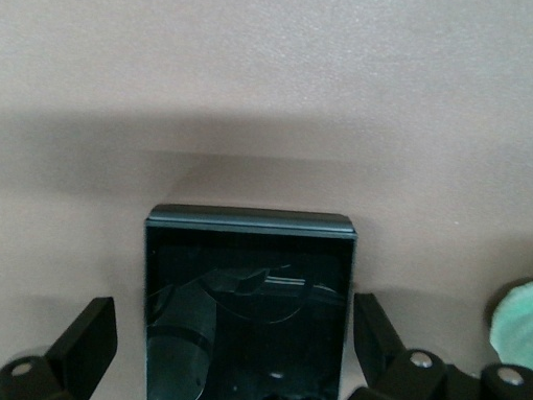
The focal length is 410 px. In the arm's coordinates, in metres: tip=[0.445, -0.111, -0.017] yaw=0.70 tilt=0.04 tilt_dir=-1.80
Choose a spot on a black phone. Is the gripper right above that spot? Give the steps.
Black phone: pixel (250, 290)
Where the gripper would land: (235, 303)
Gap right in the picture ≈ 0.008 m
Gap up in the picture ≈ 0.018 m
Picture right, in the arm's axes = (cos(yaw), sin(yaw)) = (cos(0.70), sin(0.70)) = (0.765, 0.644)
Picture up, in the arm's axes = (-sin(yaw), cos(yaw)) = (-0.644, 0.765)
Move = gap right * picture right + gap up * picture up = 0.008 * (0.765, 0.644) + 0.018 * (-0.644, 0.765) = (-0.005, 0.019) m
Goal = tip + move = (0.445, -0.111) + (-0.005, 0.019) = (0.440, -0.092) m
Length of the move = sqrt((-0.005)^2 + 0.019^2) = 0.01965 m
Lined up (within 0.02 m)? 0.01965 < 0.02, so yes
